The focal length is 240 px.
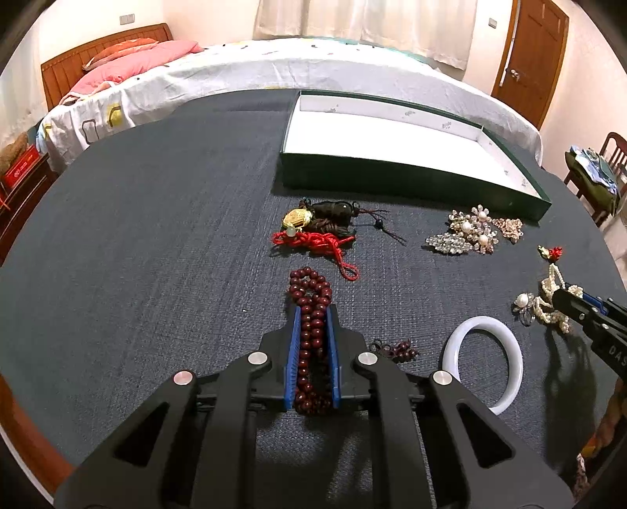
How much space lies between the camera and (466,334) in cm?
13.0

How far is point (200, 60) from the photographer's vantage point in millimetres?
500

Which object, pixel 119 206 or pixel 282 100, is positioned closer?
pixel 119 206

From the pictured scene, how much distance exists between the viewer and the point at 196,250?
0.159 m

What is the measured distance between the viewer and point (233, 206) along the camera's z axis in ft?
0.619

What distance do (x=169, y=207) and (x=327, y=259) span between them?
0.147m

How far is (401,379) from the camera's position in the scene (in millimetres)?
66

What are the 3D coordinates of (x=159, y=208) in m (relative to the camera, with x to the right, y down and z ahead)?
(-0.140, -0.040, 0.185)

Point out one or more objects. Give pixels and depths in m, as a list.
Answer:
- dark cloth (157, 235): 0.166 m
- red beads (312, 333): 0.115 m

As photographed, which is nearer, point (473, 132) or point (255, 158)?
point (255, 158)

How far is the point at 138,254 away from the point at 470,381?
25.1 centimetres

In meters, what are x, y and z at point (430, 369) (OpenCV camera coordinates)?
(0.067, 0.068, 0.117)

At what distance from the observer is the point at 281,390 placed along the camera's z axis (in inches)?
2.61

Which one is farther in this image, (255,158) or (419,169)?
(255,158)

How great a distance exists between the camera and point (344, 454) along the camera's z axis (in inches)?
3.47

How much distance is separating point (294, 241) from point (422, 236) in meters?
0.102

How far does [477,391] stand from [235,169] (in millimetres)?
272

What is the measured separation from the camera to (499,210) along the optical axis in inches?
8.15
